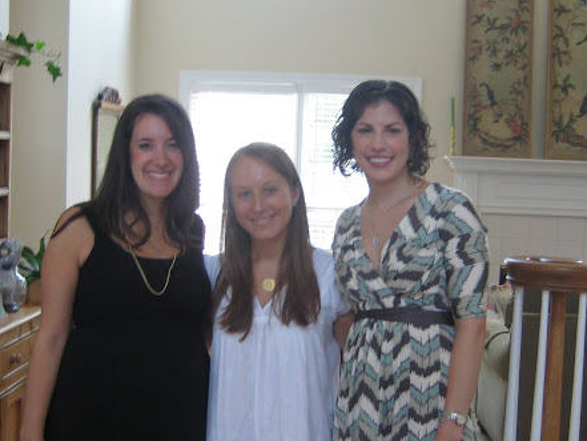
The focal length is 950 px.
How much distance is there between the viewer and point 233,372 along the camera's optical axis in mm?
2063

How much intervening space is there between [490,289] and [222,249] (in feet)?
14.5

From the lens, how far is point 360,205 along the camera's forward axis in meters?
2.18

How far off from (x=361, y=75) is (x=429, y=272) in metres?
5.82

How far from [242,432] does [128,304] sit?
0.38 meters

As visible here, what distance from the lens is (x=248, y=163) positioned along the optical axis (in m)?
2.11

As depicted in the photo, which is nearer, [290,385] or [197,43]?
[290,385]

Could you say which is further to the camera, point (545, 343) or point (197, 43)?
point (197, 43)

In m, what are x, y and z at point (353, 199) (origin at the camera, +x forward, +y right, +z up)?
(7.69, 0.49, 0.17)

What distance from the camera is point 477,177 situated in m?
7.49

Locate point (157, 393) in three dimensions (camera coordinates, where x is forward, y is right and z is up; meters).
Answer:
(2.06, -0.30, -0.38)

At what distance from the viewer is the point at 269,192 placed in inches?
82.4

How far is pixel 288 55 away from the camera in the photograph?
7.68 m

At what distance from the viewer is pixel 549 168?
746 cm

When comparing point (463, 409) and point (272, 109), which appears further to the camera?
point (272, 109)

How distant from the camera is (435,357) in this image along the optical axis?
202 cm

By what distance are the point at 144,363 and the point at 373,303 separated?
1.70 ft

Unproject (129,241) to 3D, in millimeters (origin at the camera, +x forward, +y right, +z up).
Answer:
(2121, -365, -48)

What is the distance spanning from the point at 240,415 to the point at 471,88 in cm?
589

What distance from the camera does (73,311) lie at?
2.12 m

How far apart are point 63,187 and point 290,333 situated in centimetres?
382
